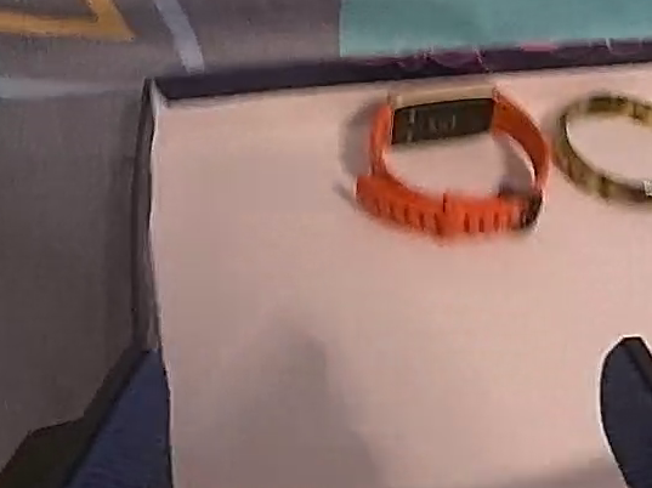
**Question:** The orange watch seen at column 438, row 119 — depth, in m? Answer in JSON.
**Answer:** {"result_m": 0.282}

**Question:** Could you tell me whether the orange watch seen at column 438, row 119 would fit into a gap 0.1m wide? Answer in JSON.
**Answer:** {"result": true}

